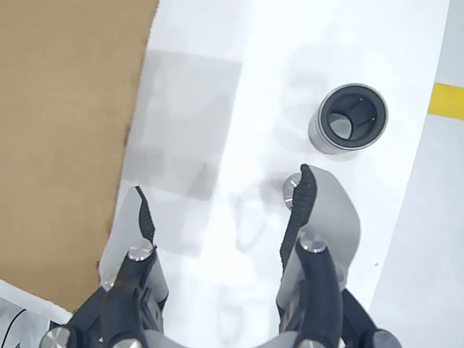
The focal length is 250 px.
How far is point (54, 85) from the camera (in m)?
0.140
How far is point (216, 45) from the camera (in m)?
0.277
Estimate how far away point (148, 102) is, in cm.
30.0
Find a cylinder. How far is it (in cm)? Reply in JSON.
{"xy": [350, 118], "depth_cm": 24.5}
